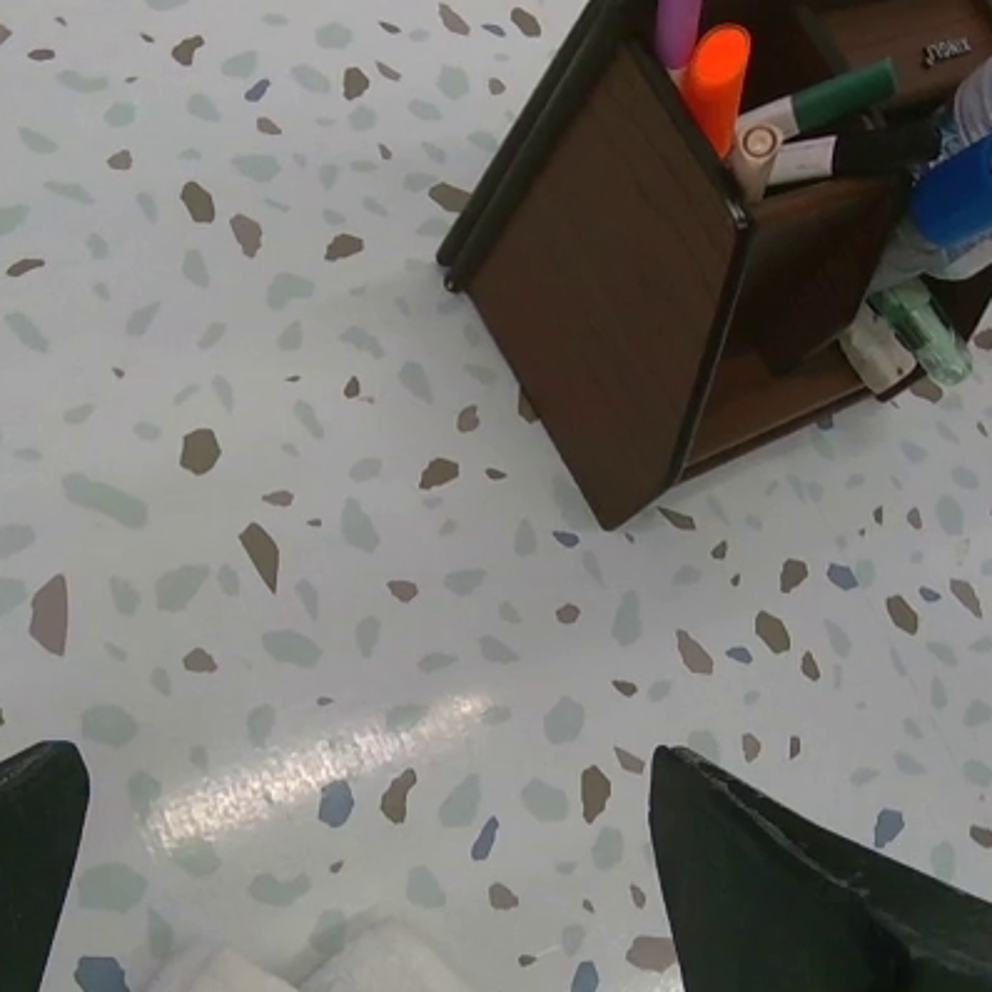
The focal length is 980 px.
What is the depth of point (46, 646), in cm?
31.4
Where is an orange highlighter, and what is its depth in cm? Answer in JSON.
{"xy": [714, 81], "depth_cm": 27.9}
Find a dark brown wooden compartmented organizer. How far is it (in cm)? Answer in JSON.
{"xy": [664, 317], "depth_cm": 31.9}
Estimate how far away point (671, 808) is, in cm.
13.7
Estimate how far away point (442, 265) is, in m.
0.410
